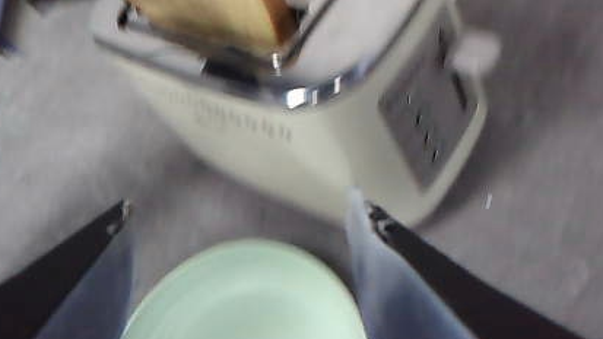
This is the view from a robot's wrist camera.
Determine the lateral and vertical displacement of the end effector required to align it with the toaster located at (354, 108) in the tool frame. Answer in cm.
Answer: It's 6.0 centimeters right and 6.8 centimeters down in the gripper's frame.
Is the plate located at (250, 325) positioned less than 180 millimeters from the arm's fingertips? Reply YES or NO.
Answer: NO
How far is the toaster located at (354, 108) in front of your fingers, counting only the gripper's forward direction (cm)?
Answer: 21.8 centimeters in the pointing direction.
